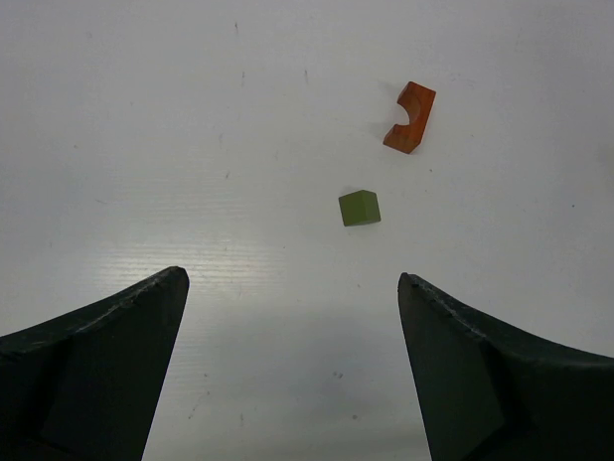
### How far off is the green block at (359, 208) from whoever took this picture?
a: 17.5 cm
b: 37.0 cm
b

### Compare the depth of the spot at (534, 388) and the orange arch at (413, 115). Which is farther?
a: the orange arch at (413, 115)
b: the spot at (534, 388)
a

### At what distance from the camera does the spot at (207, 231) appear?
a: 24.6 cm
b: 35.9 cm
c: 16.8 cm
b

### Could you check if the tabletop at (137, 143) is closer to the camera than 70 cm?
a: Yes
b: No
a

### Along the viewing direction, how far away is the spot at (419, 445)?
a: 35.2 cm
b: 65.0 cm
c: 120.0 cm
a

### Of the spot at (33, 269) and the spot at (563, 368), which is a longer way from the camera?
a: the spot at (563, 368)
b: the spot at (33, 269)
b

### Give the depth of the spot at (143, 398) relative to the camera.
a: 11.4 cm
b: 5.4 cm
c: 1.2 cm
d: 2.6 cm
a

